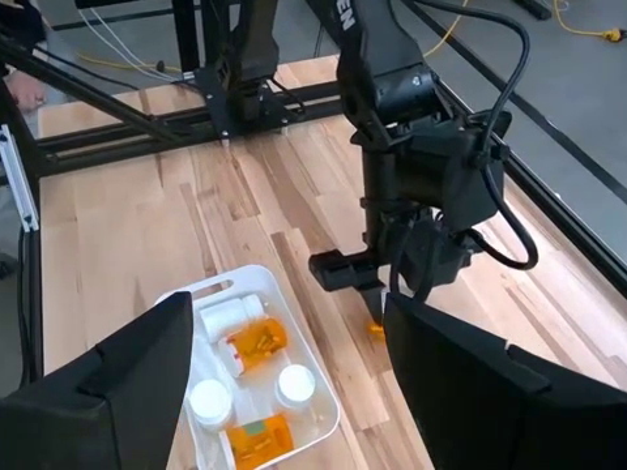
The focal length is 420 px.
- the bottle at (254, 344) horizontal side vs hand: left
- Up/down to aim the gripper at the bottle at (254, 344) (camera frame): down
- the bottle at (254, 344) ahead of fingertips along the gripper's pointing direction (centimeters): 32.0
